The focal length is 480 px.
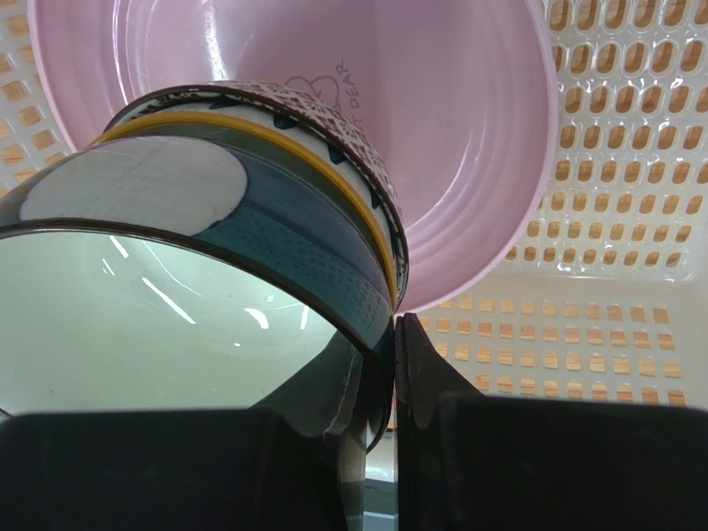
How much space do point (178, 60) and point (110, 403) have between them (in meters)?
0.15

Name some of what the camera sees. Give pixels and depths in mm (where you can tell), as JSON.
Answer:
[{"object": "grey patterned bowl", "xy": [189, 266]}, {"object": "pink plate", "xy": [444, 111], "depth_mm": 198}, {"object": "plastic bin", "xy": [621, 321], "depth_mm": 225}]

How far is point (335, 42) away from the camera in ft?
0.62

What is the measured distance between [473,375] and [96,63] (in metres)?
0.22

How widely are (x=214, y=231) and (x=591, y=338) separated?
200 mm

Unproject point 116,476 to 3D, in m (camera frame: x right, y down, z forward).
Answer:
(-0.016, 0.014, 0.032)

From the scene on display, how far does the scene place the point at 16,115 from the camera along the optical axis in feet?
0.64

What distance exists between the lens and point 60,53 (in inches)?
7.53

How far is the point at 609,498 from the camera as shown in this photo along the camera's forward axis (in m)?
0.03

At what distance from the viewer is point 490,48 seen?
17.8cm

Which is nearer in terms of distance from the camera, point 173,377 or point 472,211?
point 173,377

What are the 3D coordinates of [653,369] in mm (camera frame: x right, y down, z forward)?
(137, 47, 209)

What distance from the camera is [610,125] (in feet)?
0.61

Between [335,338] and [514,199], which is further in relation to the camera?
[514,199]

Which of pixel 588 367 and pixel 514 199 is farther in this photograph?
pixel 588 367

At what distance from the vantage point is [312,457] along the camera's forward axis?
0.05 m

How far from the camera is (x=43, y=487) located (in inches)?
1.26

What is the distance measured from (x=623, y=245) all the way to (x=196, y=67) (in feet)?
0.70
